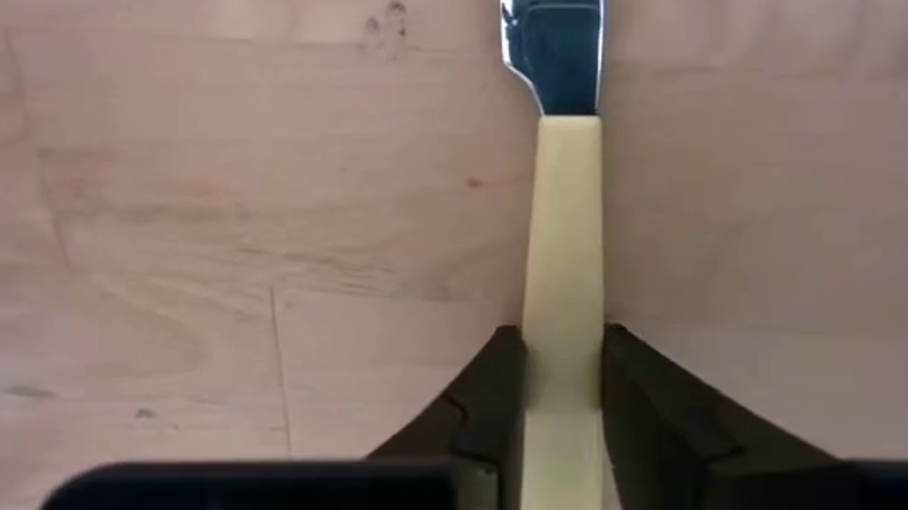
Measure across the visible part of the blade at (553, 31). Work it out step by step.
Actual size ≈ 1.5 cm
Opposite edges: (502, 31), (602, 31)
Size in the image = 602 - 502 = 100 px
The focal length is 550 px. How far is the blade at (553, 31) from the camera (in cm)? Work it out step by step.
Depth = focal length · actual size / size in the image = 550 · 1.5 / 100 = 8.2 cm
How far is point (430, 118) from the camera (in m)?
0.093
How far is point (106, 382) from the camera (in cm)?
12.1
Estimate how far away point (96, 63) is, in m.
0.094
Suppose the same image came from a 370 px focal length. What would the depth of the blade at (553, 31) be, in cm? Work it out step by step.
Depth = focal length · actual size / size in the image = 370 · 1.5 / 100 = 5.5 cm
